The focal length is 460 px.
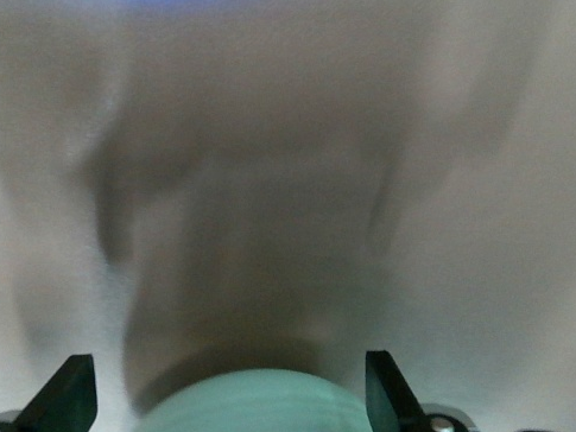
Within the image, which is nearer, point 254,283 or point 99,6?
point 99,6

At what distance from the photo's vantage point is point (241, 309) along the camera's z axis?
18.5 centimetres

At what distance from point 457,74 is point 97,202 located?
0.12 meters

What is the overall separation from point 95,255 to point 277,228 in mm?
64

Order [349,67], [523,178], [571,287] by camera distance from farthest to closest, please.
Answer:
[571,287], [523,178], [349,67]

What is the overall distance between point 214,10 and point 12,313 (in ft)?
0.43

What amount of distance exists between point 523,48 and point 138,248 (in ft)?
0.46

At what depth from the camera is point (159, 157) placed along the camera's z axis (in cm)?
14.0

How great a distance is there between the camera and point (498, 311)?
21.4 cm

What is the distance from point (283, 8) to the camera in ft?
0.40

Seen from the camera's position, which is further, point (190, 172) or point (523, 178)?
point (523, 178)

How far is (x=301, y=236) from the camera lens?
16.9cm

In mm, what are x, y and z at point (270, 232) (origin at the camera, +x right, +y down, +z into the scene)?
(-7, 6, 165)

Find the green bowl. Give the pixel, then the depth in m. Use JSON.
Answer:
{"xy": [247, 413], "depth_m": 0.164}

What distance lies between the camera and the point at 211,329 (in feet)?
0.62

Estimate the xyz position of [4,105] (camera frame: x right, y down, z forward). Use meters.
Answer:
(-0.079, -0.031, 0.121)

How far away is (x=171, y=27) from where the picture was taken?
0.389ft

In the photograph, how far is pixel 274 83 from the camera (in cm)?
13.3
